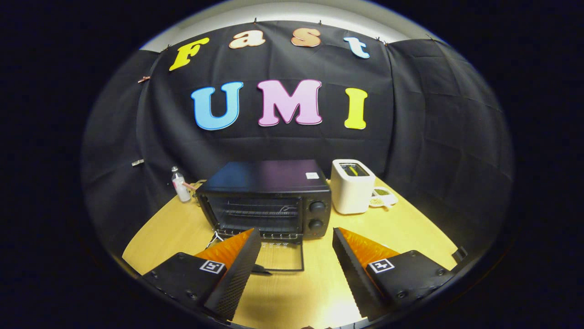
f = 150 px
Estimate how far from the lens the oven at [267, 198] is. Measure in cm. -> It's 31 centimeters away.
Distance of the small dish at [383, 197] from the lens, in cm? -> Close to 54 centimeters.
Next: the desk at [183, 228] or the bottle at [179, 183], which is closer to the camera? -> The desk is the nearer one.
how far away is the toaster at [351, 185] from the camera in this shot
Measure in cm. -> About 44 centimeters from the camera.
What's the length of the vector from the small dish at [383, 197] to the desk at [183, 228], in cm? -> About 81 centimeters.
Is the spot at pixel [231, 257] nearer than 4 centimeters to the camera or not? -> no
